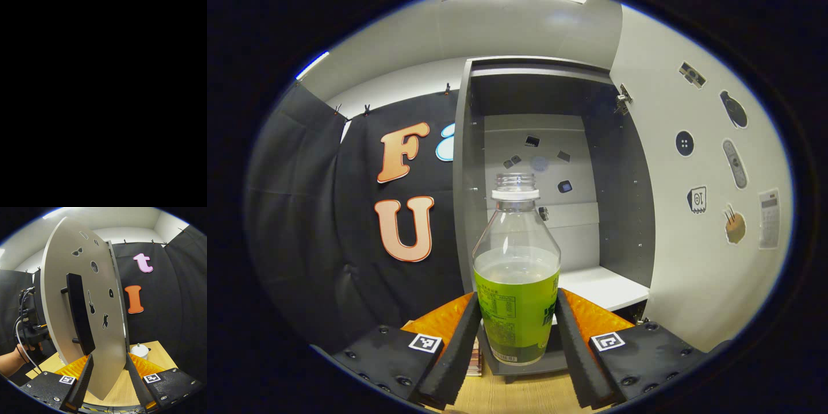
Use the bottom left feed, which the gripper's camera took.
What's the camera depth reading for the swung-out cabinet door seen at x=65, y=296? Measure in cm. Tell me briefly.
Estimated at 14.8 cm.
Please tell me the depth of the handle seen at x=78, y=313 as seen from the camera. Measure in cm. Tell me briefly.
It's about 13.5 cm away.
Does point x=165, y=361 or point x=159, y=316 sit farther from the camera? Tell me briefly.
Point x=159, y=316.
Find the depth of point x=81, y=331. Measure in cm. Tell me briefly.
13.6 cm, roughly.
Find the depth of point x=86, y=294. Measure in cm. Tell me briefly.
Point x=86, y=294 sits about 20.0 cm away.
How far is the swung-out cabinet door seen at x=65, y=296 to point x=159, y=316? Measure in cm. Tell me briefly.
Looks like 85.3 cm.
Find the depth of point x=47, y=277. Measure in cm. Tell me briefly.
Its depth is about 11.5 cm.
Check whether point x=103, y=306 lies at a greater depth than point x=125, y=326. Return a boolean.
False
